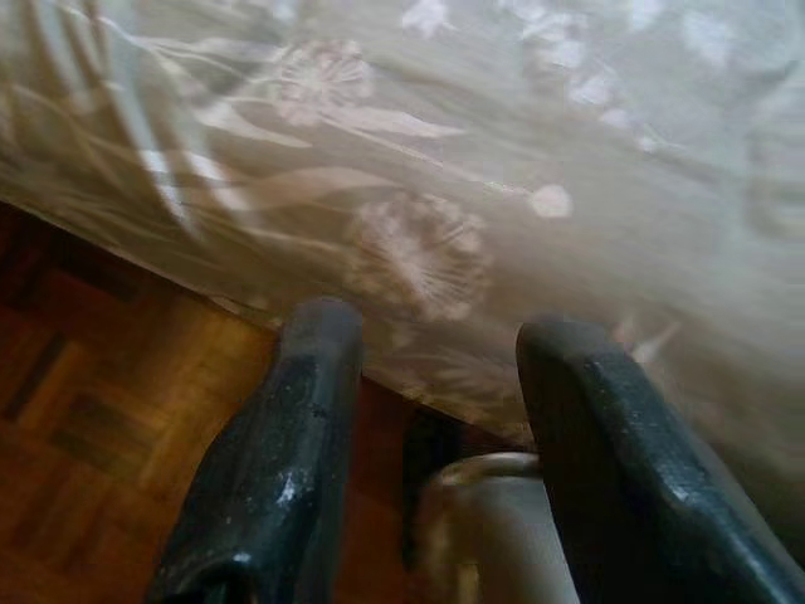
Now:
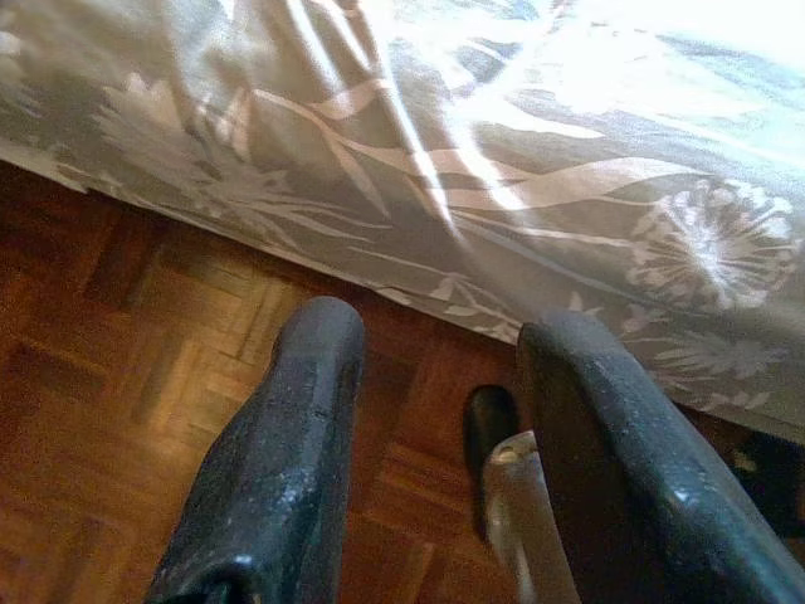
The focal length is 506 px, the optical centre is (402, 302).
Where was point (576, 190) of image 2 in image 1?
[289, 195]
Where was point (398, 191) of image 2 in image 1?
[138, 186]
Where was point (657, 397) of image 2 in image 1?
on the gripper
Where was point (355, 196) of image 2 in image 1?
[108, 190]
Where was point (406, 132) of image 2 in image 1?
[139, 131]
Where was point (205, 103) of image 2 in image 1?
out of view
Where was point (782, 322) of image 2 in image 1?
[487, 335]
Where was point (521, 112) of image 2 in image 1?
[243, 121]
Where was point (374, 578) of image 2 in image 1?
out of view
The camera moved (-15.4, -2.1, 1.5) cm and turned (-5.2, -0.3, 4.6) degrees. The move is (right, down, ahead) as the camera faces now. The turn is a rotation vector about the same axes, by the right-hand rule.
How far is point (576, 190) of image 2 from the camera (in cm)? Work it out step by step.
In image 1: (289, 195)
Lens distortion: small
Corrected for the turn = (289, 195) rotated by (5.2, 0.3, -4.6) degrees = (279, 156)
Disparity in x = 279 − 576 = -297 px
Pixels from centre = 279 − 402 = -123 px
Depth = (focal length × move right − pixels from centre × move ahead) / disparity = (506 × (-15.4) − (-123) × 1.5) / (-297) = (-7792.4 − (-184.5)) / (-297) = -7607.9 / (-297) = 25.6 cm
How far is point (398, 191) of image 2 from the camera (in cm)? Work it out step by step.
In image 1: (138, 186)
Lens distortion: small
Corrected for the turn = (138, 186) rotated by (5.2, 0.3, -4.6) degrees = (125, 159)
Disparity in x = 125 − 398 = -273 px
Pixels from centre = 125 − 402 = -277 px
Depth = (focal length × move right − pixels from centre × move ahead) / disparity = (506 × (-15.4) − (-277) × 1.5) / (-273) = (-7792.4 − (-415.5)) / (-273) = -7376.9 / (-273) = 27.0 cm
